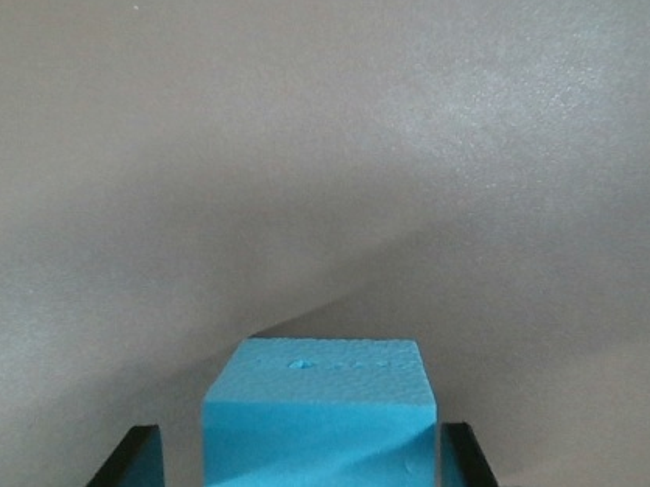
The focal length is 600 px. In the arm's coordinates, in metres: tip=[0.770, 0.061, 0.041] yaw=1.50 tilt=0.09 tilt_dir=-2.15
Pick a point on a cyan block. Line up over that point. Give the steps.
Cyan block: pixel (318, 428)
Going straight down, the gripper lands at: (301, 441)
Offset right in the image ≈ 0.005 m
Offset up in the image ≈ 0.007 m
Image right, in the arm's axes = (cos(yaw), sin(yaw)) = (cos(1.50), sin(1.50)) = (0.071, 0.997)
Image up, in the arm's axes = (-sin(yaw), cos(yaw)) = (-0.997, 0.071)
Move = offset right × image right + offset up × image up = 0.005 × (0.071, 0.997) + 0.007 × (-0.997, 0.071) = (-0.007, 0.005) m
Goal = tip + move = (0.770, 0.061) + (-0.007, 0.005) = (0.763, 0.066) m
Distance to move = √((-0.007)² + 0.005²) = 0.009 m
Lined up already (within 0.02 m)? 0.009 < 0.02, so yes
